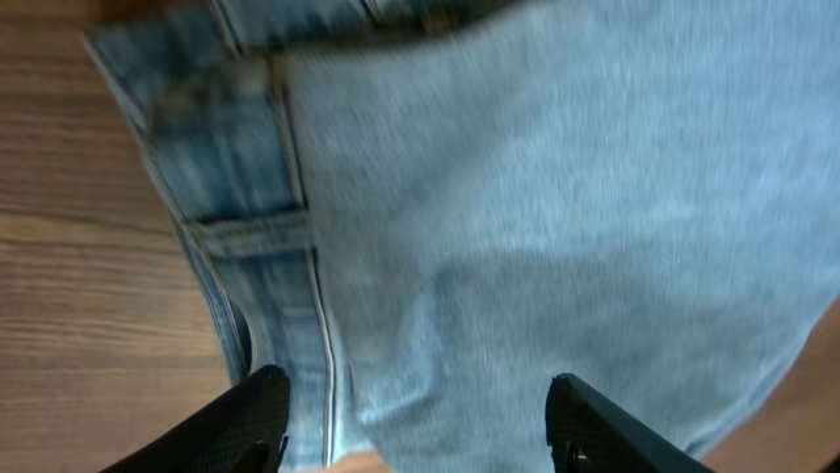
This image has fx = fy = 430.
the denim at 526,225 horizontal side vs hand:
Right
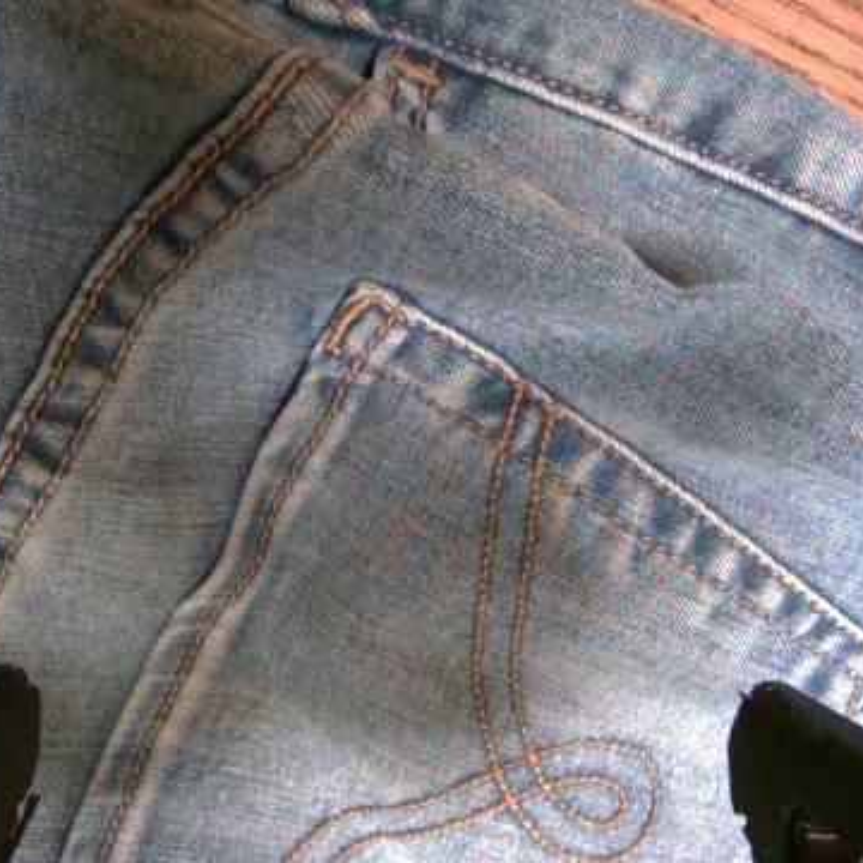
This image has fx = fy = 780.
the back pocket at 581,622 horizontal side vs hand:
Right
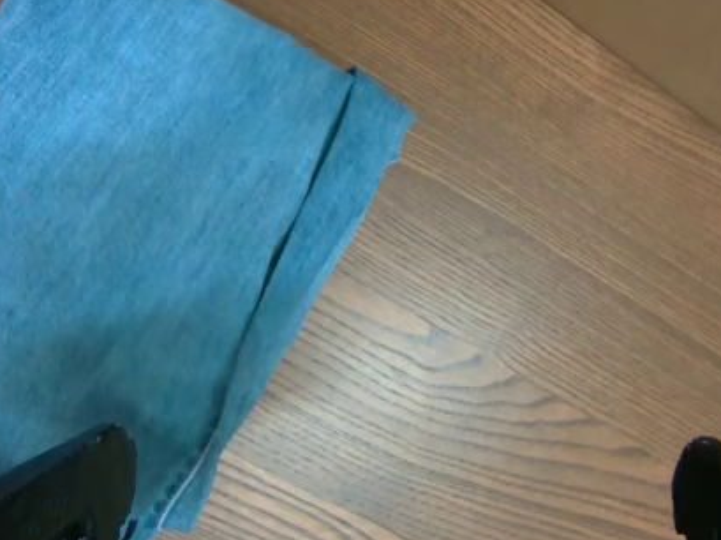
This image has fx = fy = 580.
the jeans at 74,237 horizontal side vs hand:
Left
